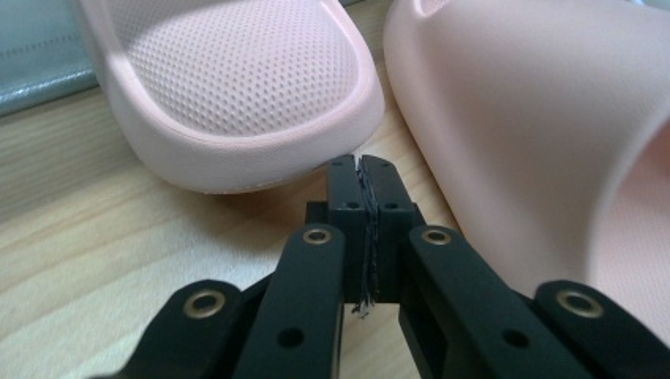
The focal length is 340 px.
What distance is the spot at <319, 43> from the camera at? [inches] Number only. 4.5
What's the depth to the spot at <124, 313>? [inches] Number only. 4.3
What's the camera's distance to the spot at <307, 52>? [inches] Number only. 4.4
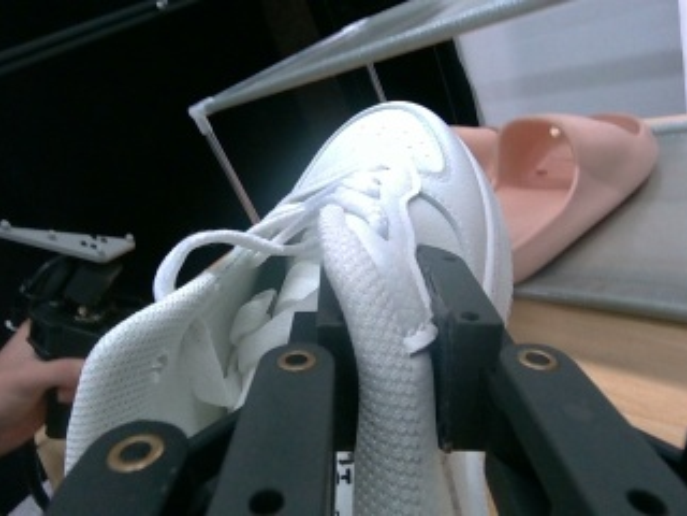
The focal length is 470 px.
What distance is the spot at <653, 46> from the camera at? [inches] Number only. 57.0
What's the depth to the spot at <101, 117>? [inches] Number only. 45.8
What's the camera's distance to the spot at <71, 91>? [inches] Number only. 43.6
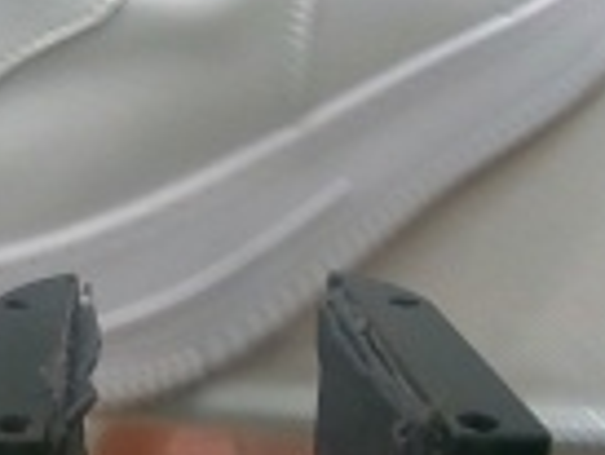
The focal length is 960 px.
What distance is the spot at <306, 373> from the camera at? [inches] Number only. 7.4
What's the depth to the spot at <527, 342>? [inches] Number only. 7.1
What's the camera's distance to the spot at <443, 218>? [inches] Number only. 9.4
